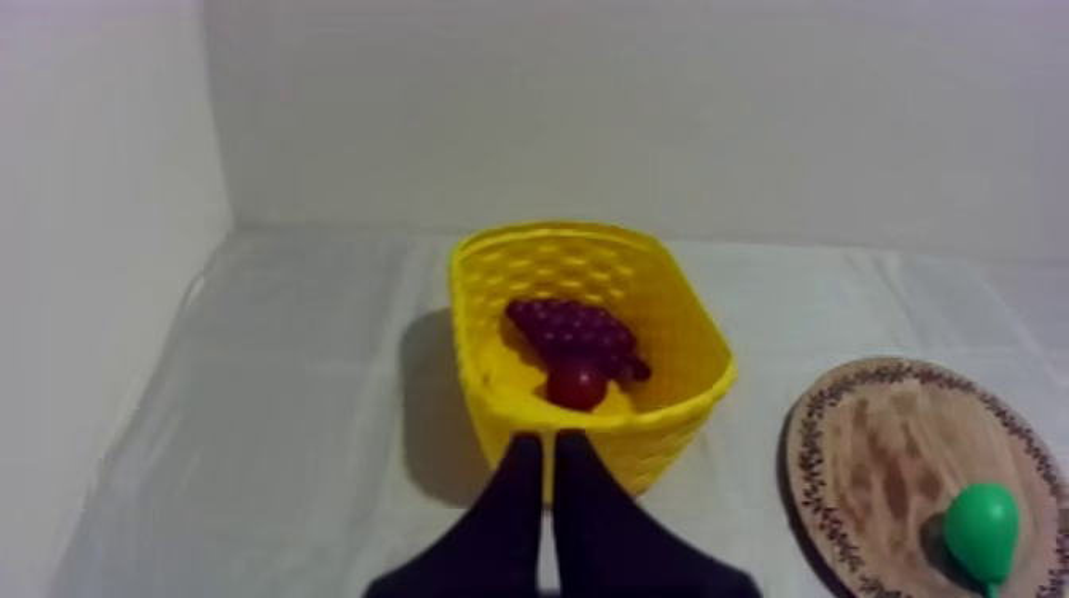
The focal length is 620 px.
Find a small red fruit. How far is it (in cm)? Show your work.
Pixel: (576, 382)
Endpoints: (547, 377), (606, 391)
Span in pixels = √((606 − 547)² + (391 − 377)²) = 61 px
Actual span ≈ 5.0 cm
Distance from the camera = focal length × actual span / span in pixels = 620 × 5.0 / 61 = 50.8 cm
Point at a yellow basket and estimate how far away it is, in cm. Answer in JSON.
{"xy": [598, 264], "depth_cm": 56.6}
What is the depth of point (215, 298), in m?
0.645
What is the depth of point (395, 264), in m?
0.696
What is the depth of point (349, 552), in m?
0.409
